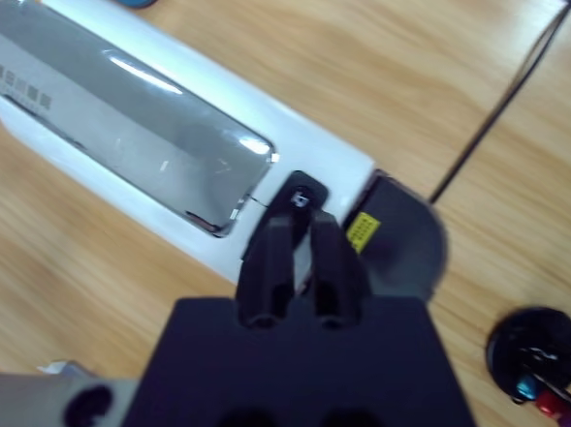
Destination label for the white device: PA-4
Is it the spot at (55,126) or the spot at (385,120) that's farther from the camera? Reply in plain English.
The spot at (385,120) is the farther one.
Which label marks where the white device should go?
The white device should go to PA-4.
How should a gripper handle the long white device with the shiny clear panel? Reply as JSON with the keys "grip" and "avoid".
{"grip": "hold the white casing gently by its sides", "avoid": "pressing on or scratching the shiny clear panel"}
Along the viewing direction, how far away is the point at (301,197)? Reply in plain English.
About 125 mm.
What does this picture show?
A dark gripper reaches over a long white device with a shiny clear panel and a dark rounded end, lying on a wood-grain surface near a black cable and a black round container.
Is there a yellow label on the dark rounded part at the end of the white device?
Yes, there is.
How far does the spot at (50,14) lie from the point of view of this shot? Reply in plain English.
Roughly 146 mm.
